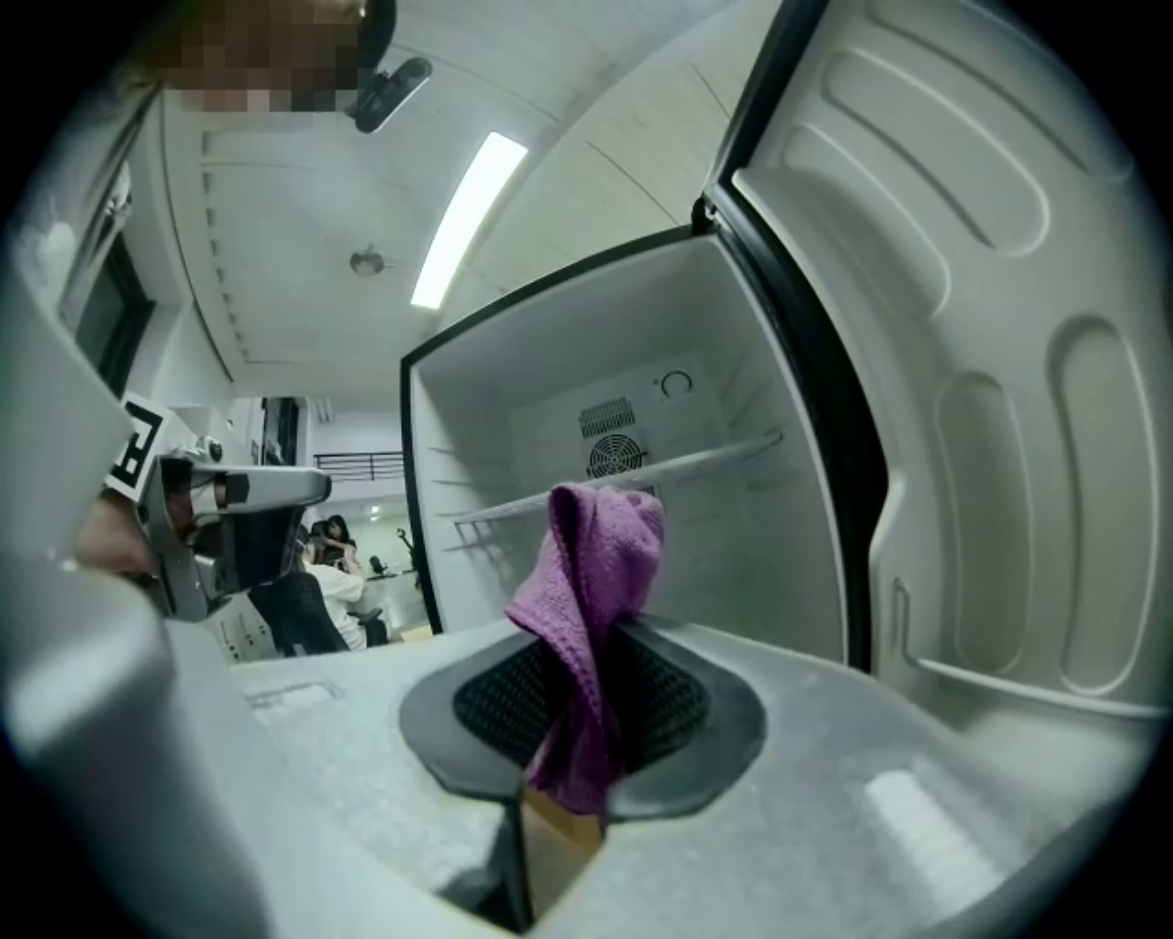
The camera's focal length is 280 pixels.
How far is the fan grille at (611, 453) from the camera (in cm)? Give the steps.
Physical size ≈ 8.1 cm
Edges: (590, 458), (640, 447)
Apparent size = √((640 - 590)² + (458 - 447)²) = 51 px
Distance from the camera = focal length × physical size / apparent size = 280 × 8.1 / 51 = 44.5 cm
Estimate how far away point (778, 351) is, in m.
0.186
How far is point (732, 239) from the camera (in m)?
0.189
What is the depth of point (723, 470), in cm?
38.0
